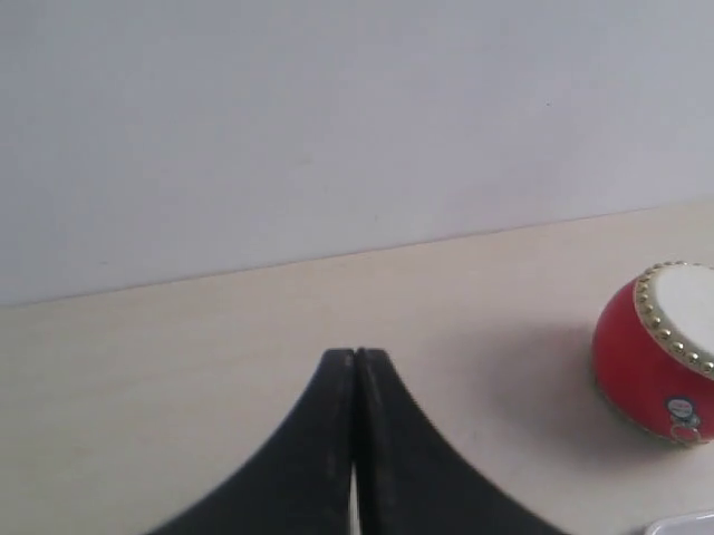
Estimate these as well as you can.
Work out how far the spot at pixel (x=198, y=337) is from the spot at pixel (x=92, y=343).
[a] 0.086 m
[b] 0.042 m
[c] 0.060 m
a

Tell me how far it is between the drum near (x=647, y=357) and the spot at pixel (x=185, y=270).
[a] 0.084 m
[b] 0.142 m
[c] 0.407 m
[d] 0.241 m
c

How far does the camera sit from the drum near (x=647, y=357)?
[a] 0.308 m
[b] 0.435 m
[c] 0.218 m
b

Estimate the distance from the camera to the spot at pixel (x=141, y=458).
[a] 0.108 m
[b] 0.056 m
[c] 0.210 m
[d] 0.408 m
d

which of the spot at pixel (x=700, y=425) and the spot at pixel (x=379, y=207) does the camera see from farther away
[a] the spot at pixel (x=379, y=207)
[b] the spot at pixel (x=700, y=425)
a

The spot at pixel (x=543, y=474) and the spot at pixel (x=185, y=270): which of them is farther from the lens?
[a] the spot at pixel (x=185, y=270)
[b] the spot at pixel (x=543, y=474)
a

